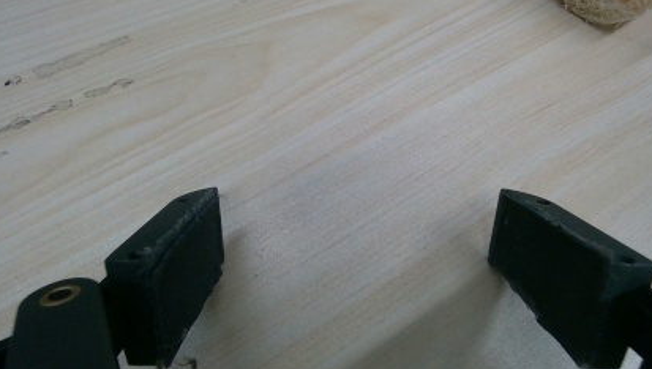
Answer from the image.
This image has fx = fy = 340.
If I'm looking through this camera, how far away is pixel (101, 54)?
Roughly 15.1 centimetres
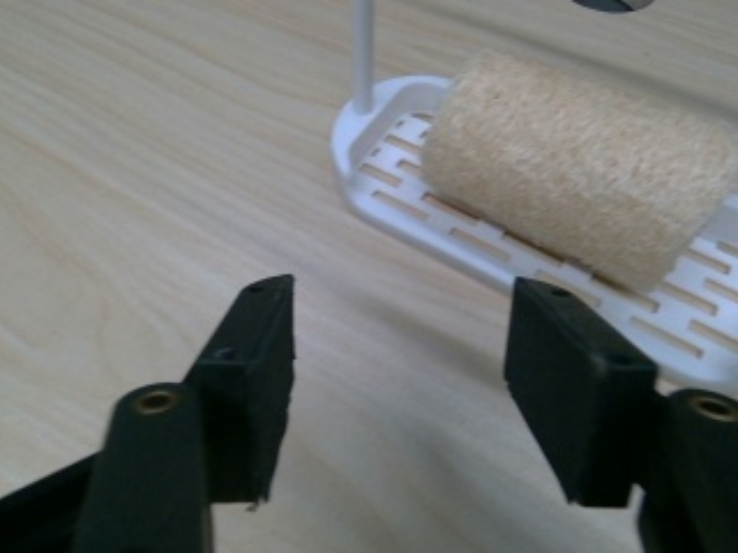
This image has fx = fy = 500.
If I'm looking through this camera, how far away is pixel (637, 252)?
Roughly 13.6 centimetres
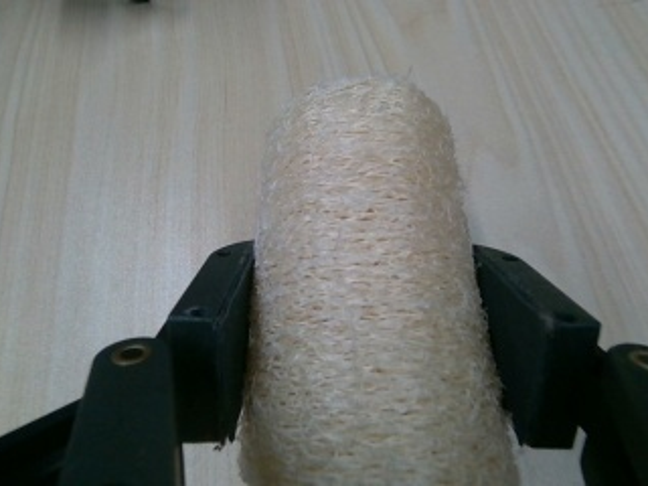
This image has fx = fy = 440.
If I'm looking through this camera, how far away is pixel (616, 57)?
Roughly 16.8 centimetres
